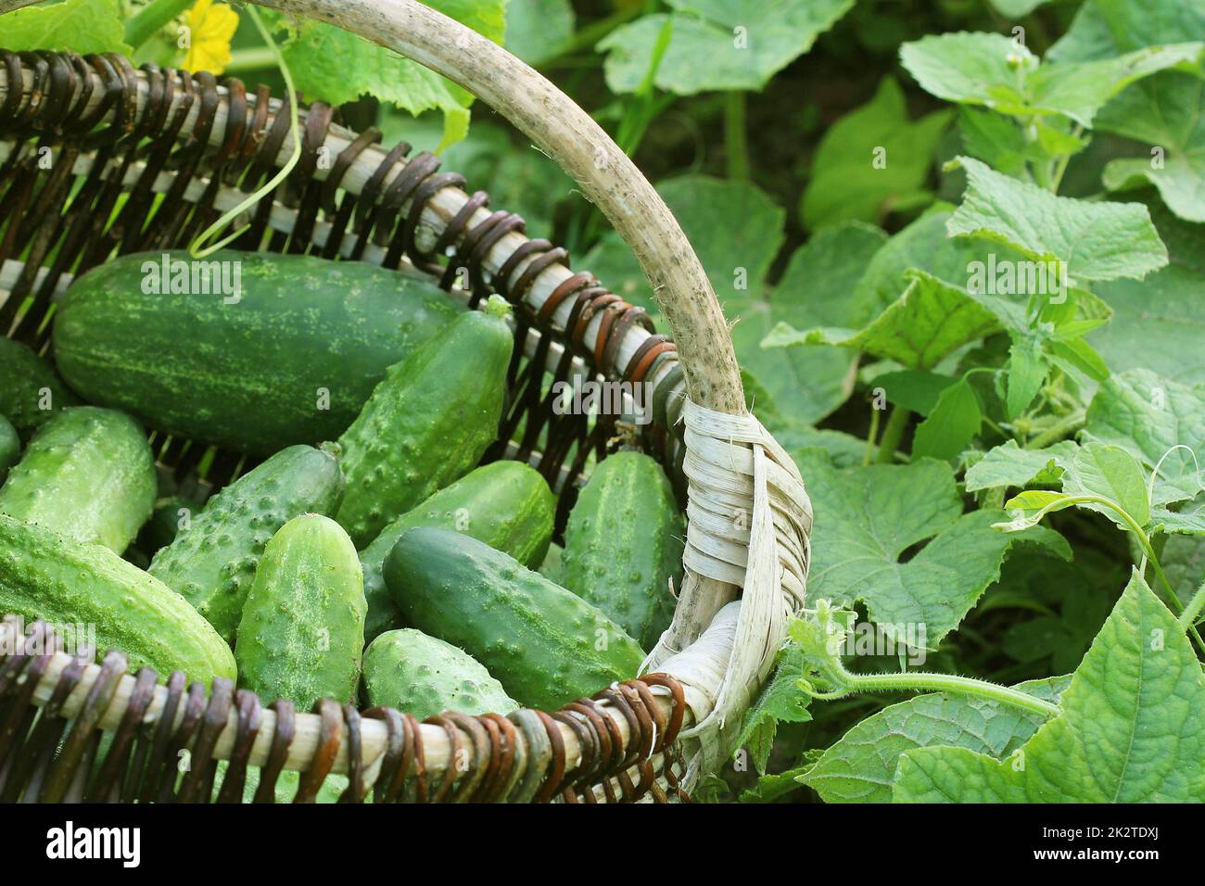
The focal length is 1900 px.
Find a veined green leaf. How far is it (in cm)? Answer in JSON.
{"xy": [895, 528], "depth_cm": 70.4}
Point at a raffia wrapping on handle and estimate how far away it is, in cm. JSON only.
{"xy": [743, 556], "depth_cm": 59.2}
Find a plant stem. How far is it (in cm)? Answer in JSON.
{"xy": [953, 688], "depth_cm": 58.5}
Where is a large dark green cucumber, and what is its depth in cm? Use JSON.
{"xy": [242, 345], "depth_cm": 69.8}
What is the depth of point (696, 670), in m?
0.568
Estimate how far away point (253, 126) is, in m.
0.699
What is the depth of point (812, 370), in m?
0.935
